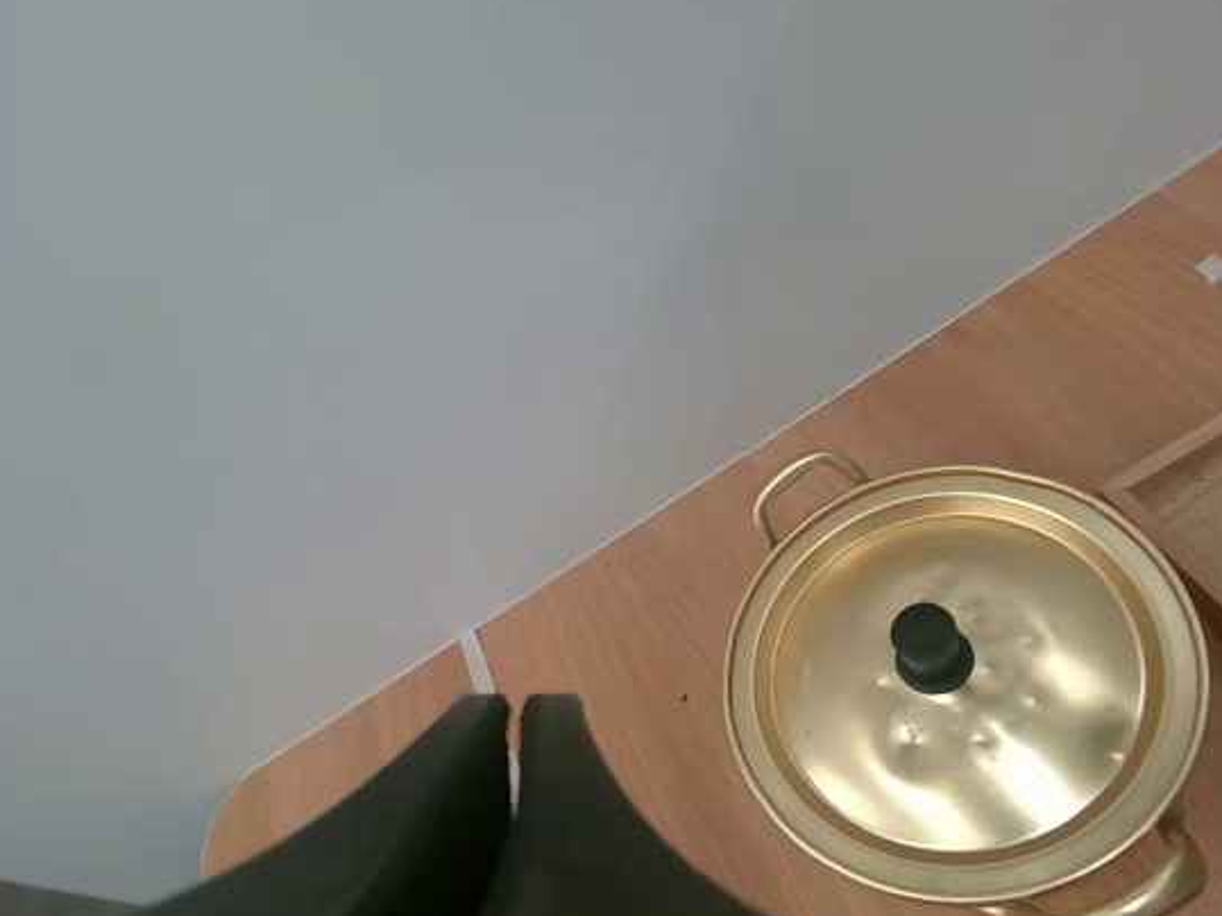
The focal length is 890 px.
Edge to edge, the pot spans 16.8 cm.
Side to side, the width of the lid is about 16.6 cm.
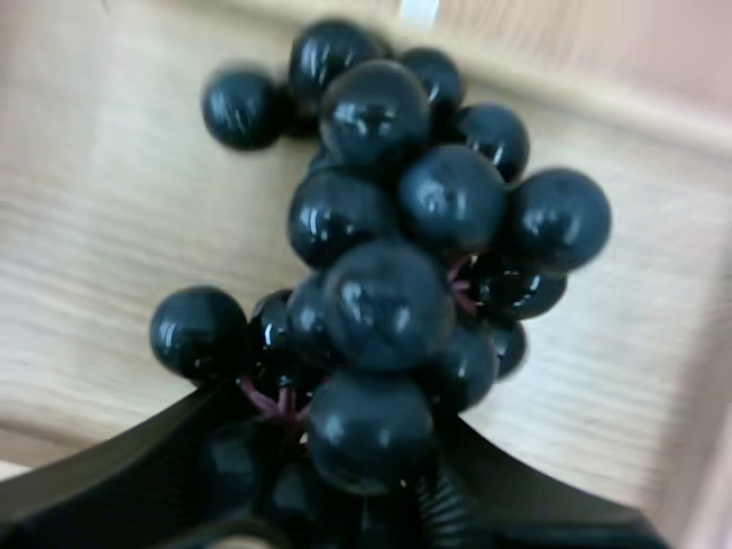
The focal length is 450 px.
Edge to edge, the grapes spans 2.5 cm.
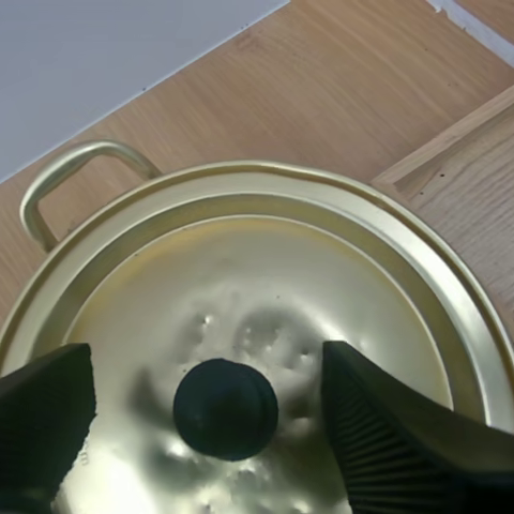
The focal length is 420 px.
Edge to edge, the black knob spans 3.0 cm.
